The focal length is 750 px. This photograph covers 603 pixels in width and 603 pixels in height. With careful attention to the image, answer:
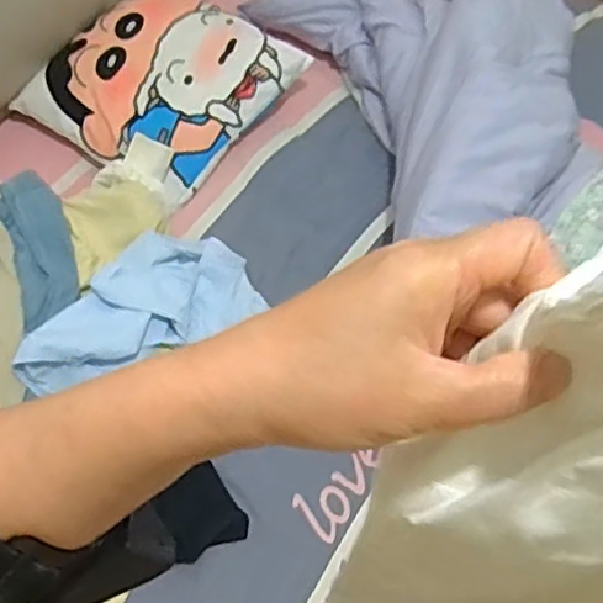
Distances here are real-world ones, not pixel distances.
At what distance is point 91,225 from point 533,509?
1002 mm

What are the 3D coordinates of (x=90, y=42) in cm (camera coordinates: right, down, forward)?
(-36.3, -44.3, 129.6)

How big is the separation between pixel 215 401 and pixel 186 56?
1.166 meters

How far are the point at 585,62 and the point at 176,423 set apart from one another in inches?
59.38

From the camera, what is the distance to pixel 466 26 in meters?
1.240

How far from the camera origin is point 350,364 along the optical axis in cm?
22.7

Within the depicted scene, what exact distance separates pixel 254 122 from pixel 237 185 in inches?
5.20

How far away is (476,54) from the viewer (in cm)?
119.3

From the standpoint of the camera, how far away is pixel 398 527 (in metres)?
0.280

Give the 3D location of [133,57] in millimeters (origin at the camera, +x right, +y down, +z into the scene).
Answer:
(-288, -415, 1293)

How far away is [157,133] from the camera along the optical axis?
1.246 metres

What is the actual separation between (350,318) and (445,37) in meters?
1.132

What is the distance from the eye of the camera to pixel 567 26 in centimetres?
132.5

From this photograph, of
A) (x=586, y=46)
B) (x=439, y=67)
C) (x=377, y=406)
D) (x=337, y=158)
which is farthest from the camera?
(x=586, y=46)

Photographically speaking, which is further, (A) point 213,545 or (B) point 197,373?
(A) point 213,545

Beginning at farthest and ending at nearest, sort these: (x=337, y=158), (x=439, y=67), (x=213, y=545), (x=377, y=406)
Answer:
(x=337, y=158)
(x=439, y=67)
(x=213, y=545)
(x=377, y=406)

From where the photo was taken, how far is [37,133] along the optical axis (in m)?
1.349

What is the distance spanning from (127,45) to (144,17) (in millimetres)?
60

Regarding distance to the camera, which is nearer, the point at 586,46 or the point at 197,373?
the point at 197,373

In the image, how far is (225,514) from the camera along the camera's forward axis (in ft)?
3.121

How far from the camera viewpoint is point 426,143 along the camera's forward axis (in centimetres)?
116.9

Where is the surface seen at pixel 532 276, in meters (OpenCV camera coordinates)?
(0.072, -0.007, 0.244)
